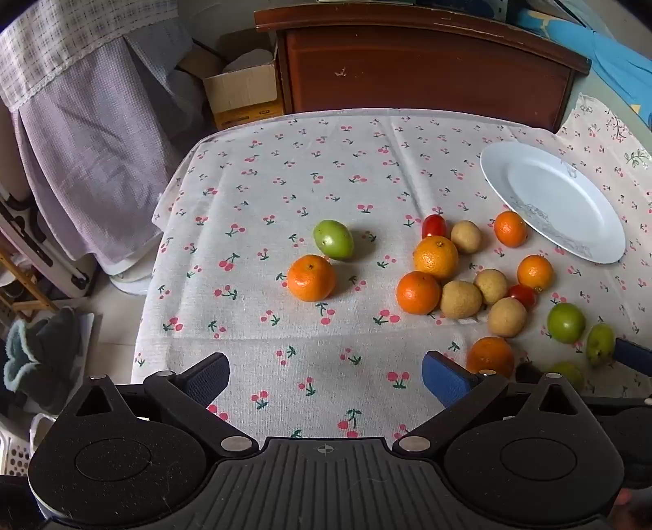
Point (90, 250) — depth?
Its depth is about 49.1 centimeters.
So how far away from us is point (544, 312) in this picture?
It's roughly 19.5 centimeters from the lens.
Estimate how far from the lens point (300, 93) is.
Somewhere near 34.1 centimeters.
